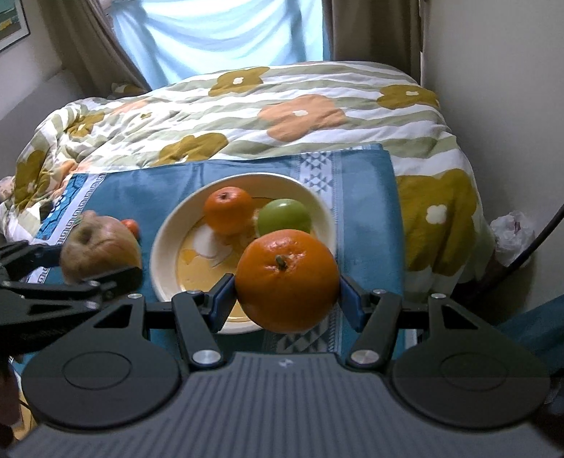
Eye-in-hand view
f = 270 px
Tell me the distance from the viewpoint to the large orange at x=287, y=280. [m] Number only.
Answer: 0.113
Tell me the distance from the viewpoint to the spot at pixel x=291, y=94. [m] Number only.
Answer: 0.914
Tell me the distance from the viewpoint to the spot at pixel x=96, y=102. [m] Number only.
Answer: 1.227
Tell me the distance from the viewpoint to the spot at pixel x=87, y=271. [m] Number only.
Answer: 0.148
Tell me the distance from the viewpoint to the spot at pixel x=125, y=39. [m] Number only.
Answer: 1.202
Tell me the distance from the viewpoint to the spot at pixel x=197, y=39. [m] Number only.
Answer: 1.255
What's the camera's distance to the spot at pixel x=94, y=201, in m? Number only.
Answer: 0.418
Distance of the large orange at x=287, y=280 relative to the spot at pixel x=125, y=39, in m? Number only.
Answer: 1.947
